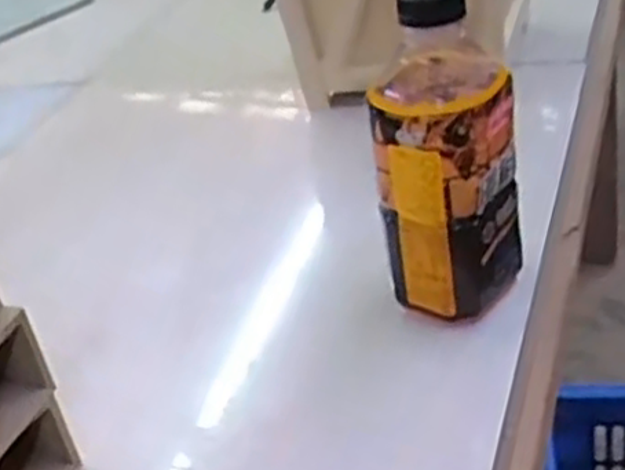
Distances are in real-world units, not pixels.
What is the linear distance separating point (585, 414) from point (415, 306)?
1.390 feet

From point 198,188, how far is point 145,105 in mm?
107

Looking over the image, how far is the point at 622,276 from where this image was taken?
169.1 cm

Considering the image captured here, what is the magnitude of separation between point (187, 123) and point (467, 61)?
0.359 metres

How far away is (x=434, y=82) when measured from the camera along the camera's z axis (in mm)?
621

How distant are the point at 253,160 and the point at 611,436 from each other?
486mm

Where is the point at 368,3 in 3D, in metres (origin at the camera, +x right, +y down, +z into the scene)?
(0.052, -0.215, 0.871)

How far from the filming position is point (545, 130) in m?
1.097

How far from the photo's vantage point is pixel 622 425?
0.983m

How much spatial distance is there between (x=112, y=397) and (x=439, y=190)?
0.870 feet

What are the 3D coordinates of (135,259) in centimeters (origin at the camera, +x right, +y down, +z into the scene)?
(-14.8, 2.1, 77.6)

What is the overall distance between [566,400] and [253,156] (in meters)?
0.410

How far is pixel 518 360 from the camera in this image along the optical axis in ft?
1.947

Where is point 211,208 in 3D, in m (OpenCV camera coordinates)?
(-0.090, -0.023, 0.823)

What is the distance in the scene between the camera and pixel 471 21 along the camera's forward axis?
96.0 centimetres

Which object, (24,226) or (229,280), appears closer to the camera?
(229,280)

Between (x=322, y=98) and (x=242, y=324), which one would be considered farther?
(x=322, y=98)

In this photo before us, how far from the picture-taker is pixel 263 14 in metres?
1.174

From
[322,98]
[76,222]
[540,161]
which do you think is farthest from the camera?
[540,161]

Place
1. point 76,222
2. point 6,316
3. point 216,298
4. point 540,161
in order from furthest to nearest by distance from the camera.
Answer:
point 540,161 > point 76,222 > point 216,298 > point 6,316

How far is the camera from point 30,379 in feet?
1.759

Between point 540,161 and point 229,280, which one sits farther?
point 540,161

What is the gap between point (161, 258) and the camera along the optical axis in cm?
77.2
